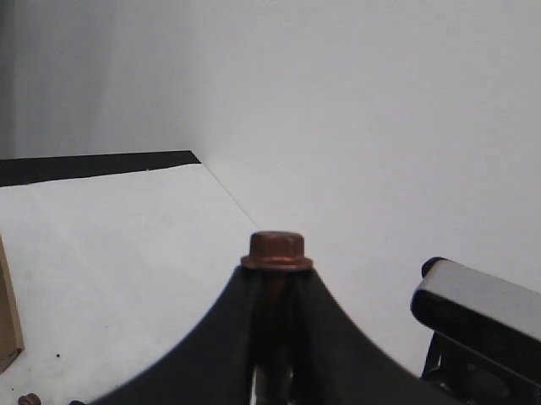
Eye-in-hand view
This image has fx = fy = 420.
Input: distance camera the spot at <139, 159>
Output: about 74.9 cm
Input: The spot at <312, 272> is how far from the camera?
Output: about 11.2 cm
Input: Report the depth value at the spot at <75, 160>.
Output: about 64.0 cm
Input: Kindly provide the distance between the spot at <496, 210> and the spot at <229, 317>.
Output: about 62.6 cm
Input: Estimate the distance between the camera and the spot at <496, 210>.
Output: about 61.4 cm
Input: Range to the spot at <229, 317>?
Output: about 8.6 cm
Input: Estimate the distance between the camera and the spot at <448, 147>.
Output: about 63.0 cm
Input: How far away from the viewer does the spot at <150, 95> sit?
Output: about 90.7 cm
